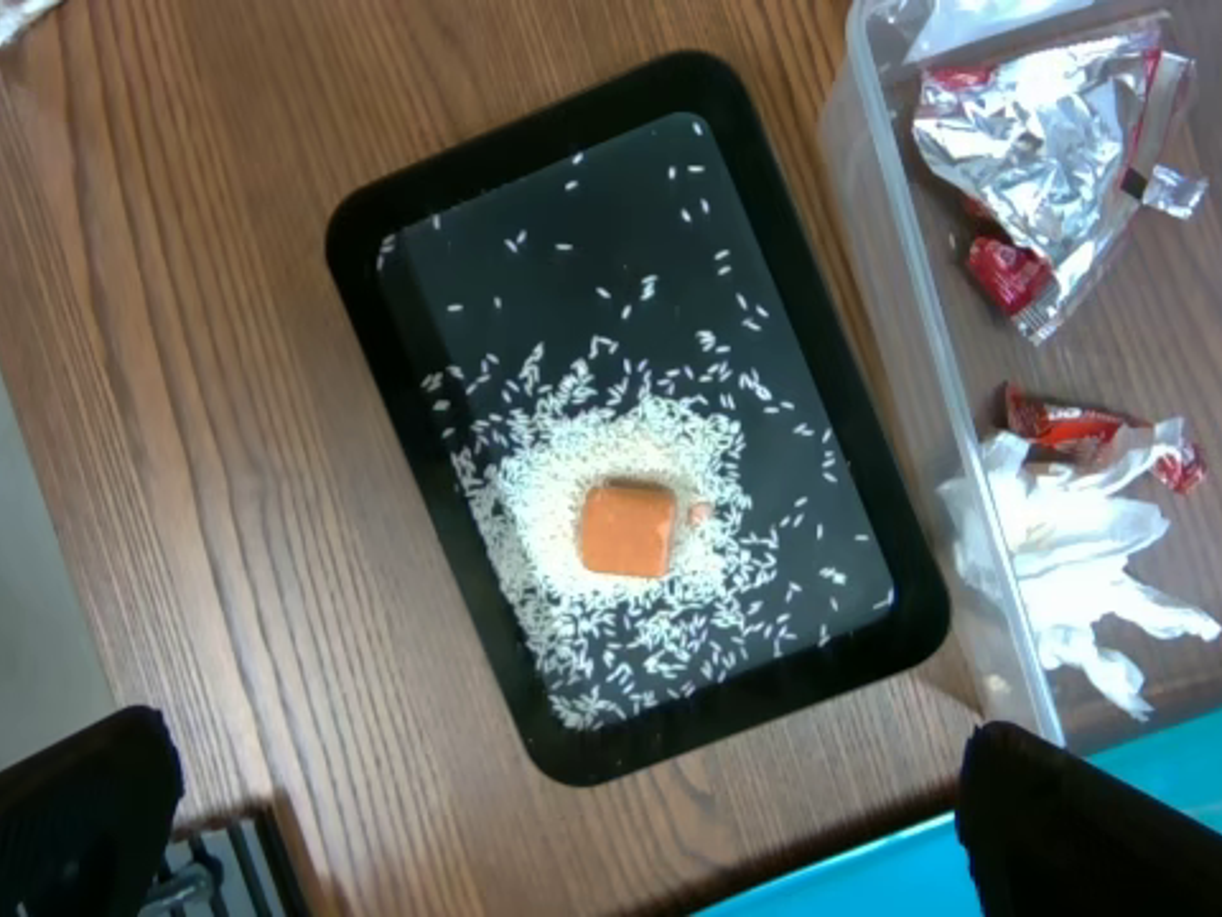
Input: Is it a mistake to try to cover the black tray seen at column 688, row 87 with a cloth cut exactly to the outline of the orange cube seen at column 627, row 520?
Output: yes
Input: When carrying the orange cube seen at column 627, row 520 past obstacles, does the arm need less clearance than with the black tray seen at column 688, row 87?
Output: yes
